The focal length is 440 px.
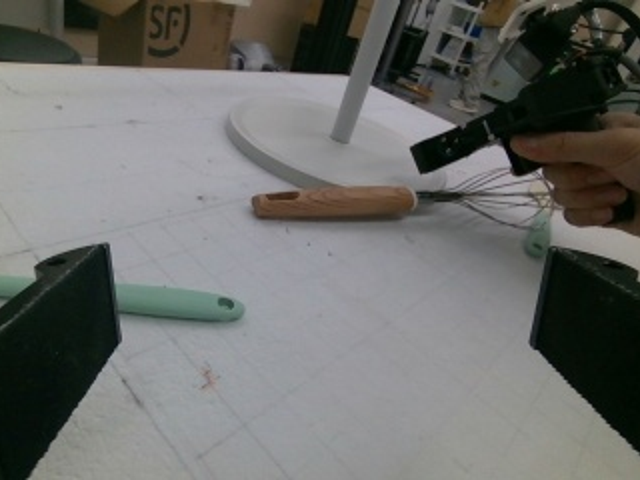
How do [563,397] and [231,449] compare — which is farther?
[563,397]

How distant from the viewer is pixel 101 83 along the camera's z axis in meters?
0.39

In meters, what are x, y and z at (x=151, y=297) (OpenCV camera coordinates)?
(-0.073, 0.024, 0.181)

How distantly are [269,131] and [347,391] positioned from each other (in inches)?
10.06

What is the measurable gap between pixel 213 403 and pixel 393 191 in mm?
201

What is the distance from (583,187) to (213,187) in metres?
0.26

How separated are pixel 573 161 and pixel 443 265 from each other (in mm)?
111

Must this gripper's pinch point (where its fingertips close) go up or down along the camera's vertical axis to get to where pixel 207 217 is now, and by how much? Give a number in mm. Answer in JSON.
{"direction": "up", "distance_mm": 21}

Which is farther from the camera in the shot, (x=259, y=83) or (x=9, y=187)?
(x=259, y=83)

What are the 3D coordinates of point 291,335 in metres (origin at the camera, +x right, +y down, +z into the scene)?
(-0.014, 0.044, 0.200)

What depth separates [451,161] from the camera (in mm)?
329

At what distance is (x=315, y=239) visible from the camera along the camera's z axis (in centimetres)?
27.6

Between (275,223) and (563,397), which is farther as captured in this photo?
(275,223)

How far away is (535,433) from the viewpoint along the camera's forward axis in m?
0.20

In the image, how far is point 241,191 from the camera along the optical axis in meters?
0.30

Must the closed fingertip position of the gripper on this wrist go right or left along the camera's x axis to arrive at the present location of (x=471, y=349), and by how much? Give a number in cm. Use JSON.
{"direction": "right", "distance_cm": 7.9}

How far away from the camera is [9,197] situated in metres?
0.21

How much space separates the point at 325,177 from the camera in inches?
12.96

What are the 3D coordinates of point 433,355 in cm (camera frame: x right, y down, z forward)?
(5.5, 5.7, 22.0)

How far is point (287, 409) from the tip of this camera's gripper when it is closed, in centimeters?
7.9

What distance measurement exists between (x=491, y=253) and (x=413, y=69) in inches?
143.38

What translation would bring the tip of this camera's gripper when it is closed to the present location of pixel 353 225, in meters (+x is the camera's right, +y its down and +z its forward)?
(0.023, -0.018, 0.193)

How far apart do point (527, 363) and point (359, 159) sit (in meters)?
0.21

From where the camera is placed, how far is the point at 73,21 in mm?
1995

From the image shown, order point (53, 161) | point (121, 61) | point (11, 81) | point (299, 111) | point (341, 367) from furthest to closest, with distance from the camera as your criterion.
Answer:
point (121, 61) → point (299, 111) → point (11, 81) → point (53, 161) → point (341, 367)

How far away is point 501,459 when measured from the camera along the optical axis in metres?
0.18

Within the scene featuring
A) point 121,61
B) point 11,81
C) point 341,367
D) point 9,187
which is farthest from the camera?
point 121,61
